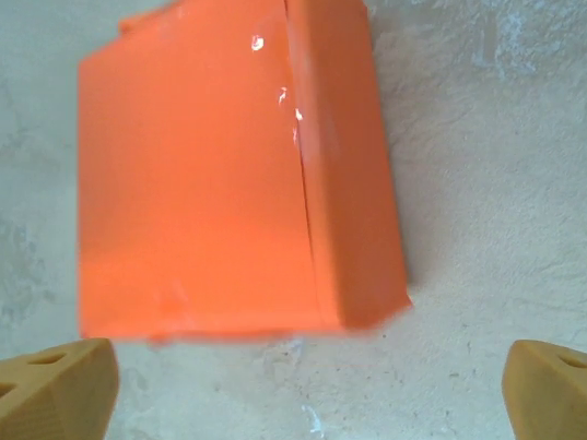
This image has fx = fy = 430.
Depth order question: does the paper at (211, 164) come after the spot at pixel (266, 424) going away from the camera? Write 1 for yes and 0 for no.

0

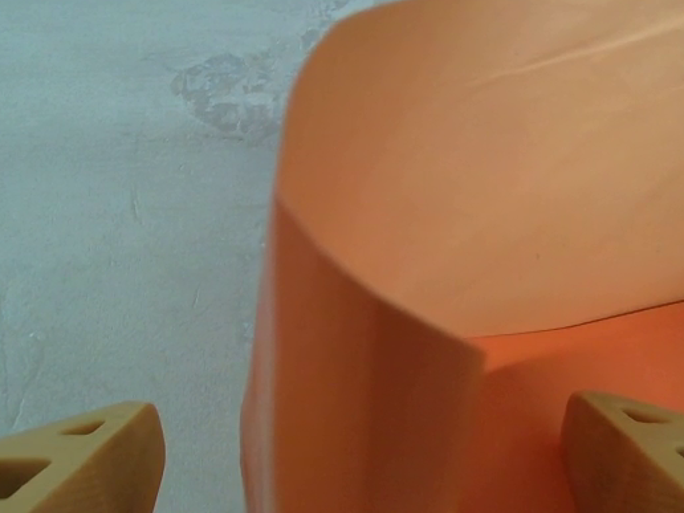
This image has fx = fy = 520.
Depth order question: does the spot at pixel (125, 7) come after the spot at pixel (167, 432) going away from the camera? Write 1 for yes and 0 for no.

1

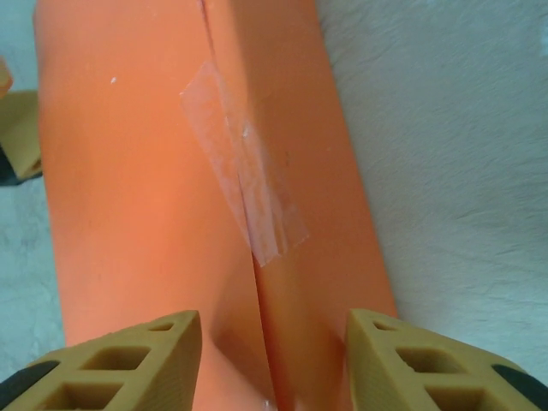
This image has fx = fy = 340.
Depth order question: does the spot at pixel (63, 217) come after the tape strip at (244, 187) going away from the camera? Write 1 for yes and 0 for no.

1

